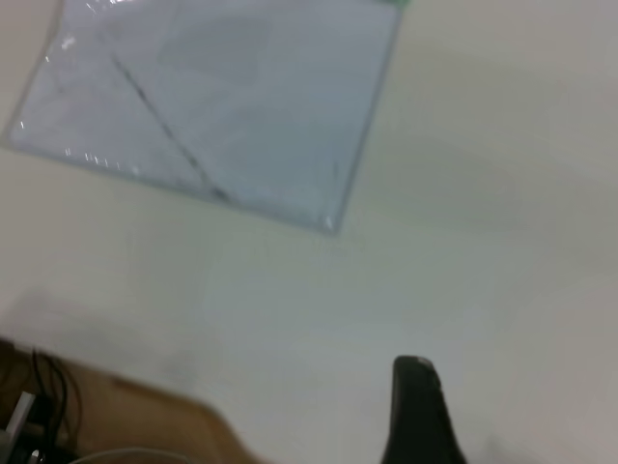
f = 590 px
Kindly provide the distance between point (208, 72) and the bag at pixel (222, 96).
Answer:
roughly 28 mm
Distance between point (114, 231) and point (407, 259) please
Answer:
Around 245 mm.
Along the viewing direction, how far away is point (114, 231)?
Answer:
497 mm or so.
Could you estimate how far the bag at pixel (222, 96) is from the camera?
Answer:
Roughly 522 mm from the viewpoint.
